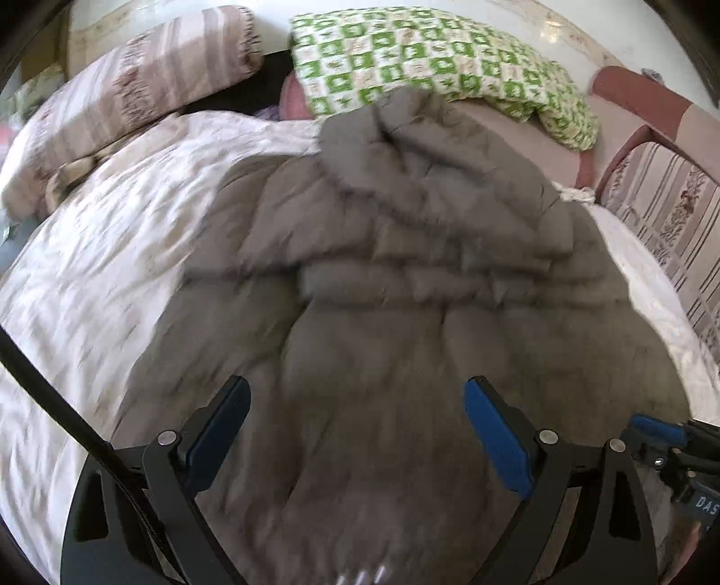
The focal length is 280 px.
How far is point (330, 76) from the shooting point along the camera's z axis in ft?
1.195

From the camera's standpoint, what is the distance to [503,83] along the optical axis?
1.096 ft

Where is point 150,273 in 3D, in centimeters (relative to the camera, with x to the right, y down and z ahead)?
(-19.6, -2.5, 20.6)

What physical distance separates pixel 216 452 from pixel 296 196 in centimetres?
17.8

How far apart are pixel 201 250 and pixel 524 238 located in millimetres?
246

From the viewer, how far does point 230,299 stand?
0.546 ft

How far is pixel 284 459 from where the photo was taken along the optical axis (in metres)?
0.115

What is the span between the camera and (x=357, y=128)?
226 mm

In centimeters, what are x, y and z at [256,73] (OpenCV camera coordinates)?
(-22.2, -49.7, 42.2)

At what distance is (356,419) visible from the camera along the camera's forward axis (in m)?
0.133

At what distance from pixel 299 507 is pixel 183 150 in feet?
1.816

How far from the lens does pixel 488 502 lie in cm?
10.2

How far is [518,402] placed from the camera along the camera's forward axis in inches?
5.76

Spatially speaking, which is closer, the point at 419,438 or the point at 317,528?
the point at 317,528

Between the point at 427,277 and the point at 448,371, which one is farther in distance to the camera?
the point at 427,277

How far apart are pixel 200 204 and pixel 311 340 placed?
259 mm

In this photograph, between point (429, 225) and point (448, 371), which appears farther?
point (429, 225)

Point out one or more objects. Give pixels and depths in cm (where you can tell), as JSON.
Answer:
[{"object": "pale patterned bedspread", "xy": [104, 269]}, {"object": "grey quilted puffer jacket", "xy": [405, 279], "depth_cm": 18.5}]
